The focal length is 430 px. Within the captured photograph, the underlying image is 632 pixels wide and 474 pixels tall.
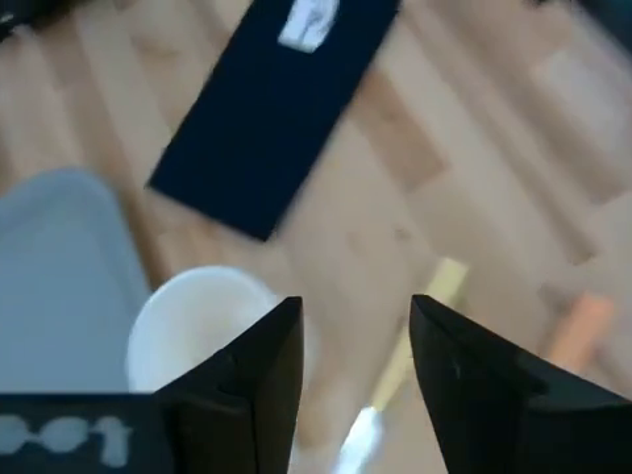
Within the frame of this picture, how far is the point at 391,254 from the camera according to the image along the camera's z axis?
0.288 metres

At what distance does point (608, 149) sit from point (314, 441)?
26.7cm

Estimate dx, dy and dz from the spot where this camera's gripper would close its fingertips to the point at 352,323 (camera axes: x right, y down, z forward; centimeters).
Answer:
(1.3, 3.7, 17.4)

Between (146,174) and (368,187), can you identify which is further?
(146,174)

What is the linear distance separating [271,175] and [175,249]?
0.093 meters

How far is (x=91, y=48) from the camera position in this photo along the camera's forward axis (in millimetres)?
398

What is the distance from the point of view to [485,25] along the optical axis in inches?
12.25

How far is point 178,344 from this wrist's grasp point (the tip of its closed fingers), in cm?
14.4

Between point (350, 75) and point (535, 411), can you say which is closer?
point (535, 411)

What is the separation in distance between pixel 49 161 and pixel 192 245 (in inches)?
6.65

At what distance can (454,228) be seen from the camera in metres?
0.282

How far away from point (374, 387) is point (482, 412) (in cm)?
21.3

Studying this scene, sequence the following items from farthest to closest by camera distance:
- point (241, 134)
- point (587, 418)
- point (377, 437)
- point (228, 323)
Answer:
1. point (241, 134)
2. point (377, 437)
3. point (228, 323)
4. point (587, 418)

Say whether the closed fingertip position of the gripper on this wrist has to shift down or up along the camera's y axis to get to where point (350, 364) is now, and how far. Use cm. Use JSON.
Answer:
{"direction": "down", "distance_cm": 6.3}

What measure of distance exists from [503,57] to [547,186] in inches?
3.96

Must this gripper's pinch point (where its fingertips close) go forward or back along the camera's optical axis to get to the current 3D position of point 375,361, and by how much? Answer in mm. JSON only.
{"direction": "forward", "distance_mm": 165}

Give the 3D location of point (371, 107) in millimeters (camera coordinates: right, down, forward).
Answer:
(42, -96, 317)

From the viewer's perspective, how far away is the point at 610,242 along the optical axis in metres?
0.258

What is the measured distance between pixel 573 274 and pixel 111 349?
32.3 centimetres

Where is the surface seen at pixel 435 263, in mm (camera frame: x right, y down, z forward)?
(78, 18, 280)

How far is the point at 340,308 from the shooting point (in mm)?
288

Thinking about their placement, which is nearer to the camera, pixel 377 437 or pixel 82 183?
pixel 377 437

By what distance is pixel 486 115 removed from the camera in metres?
0.295

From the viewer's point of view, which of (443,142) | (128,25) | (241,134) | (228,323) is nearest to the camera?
(228,323)

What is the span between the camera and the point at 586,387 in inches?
2.40

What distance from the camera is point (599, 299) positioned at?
0.794 feet

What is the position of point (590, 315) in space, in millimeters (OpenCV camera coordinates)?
(158, 45, 242)
